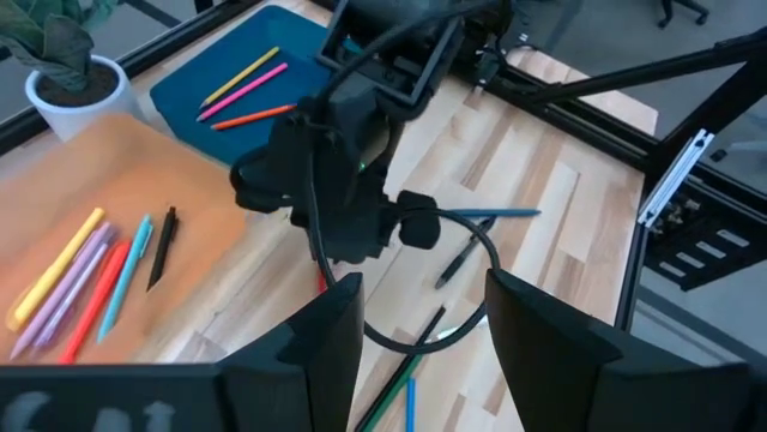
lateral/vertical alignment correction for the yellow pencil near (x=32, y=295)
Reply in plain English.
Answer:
Go 34.9 centimetres to the left and 13.7 centimetres down.
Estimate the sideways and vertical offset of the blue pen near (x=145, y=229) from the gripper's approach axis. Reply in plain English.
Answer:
The alignment correction needed for the blue pen near (x=145, y=229) in the gripper's own frame is 27.7 centimetres to the left and 9.9 centimetres down.
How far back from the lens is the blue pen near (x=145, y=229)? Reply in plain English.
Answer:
It's 42.3 centimetres away.
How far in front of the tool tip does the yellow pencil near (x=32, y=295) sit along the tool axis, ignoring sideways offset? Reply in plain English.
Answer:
About 22.2 centimetres.
